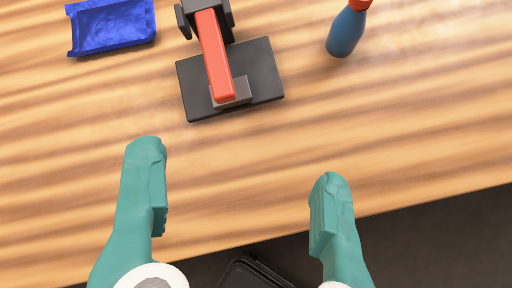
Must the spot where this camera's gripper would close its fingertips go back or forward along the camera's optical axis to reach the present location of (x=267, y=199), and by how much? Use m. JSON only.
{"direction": "forward", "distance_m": 0.294}

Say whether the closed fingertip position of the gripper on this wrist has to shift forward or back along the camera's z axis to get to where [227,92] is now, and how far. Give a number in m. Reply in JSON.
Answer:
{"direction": "forward", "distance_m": 0.200}

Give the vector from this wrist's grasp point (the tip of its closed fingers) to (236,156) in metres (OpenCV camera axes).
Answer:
(-0.028, 0.008, 0.309)

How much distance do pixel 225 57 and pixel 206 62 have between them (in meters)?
0.03

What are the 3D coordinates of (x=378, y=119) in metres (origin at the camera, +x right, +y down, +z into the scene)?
(0.210, -0.042, 0.417)

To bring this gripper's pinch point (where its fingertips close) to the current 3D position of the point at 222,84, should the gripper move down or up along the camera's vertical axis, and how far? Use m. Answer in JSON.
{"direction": "up", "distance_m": 0.093}

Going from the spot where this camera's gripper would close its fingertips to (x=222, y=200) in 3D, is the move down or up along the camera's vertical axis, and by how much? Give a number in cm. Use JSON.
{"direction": "down", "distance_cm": 8.4}

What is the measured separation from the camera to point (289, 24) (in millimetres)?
455

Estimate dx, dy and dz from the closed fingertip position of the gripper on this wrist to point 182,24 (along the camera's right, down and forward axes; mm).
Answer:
(-93, -176, 208)

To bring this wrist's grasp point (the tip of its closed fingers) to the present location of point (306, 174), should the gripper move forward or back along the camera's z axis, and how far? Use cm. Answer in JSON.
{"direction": "forward", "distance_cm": 29.4}

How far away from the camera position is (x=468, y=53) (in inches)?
16.45

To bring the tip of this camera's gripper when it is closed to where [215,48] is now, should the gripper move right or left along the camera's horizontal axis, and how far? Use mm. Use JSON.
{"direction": "left", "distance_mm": 49}

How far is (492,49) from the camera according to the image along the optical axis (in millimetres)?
415

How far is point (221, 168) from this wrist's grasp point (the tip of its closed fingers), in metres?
0.32

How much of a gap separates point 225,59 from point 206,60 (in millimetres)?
26

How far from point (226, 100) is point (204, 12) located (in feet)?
0.42

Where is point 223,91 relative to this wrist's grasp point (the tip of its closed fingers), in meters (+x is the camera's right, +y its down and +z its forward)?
(-0.037, -0.084, 0.201)

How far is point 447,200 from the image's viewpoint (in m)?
1.08

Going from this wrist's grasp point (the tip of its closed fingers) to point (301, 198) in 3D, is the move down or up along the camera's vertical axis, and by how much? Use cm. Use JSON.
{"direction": "down", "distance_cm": 7.8}

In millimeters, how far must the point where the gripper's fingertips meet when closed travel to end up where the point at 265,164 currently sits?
304
